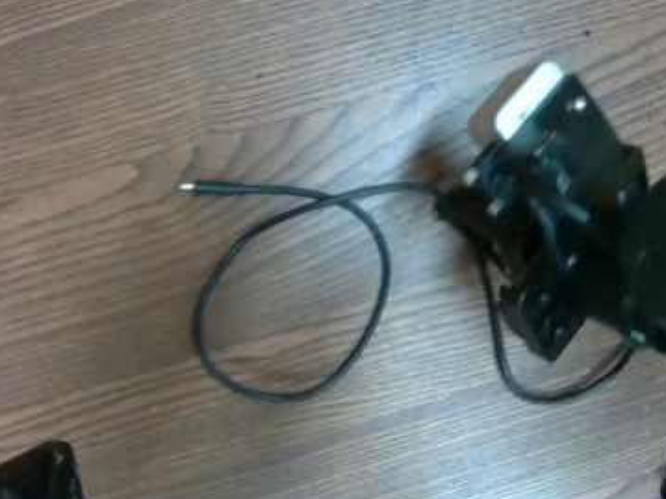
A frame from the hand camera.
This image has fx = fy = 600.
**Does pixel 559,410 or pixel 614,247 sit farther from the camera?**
pixel 559,410

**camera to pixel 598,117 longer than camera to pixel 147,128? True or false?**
false

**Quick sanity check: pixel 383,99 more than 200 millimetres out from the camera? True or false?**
true

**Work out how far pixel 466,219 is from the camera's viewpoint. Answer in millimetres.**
approx. 336 millimetres

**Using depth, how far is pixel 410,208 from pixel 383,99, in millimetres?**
approx. 69 millimetres

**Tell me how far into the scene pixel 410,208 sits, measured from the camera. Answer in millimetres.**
approx. 372 millimetres

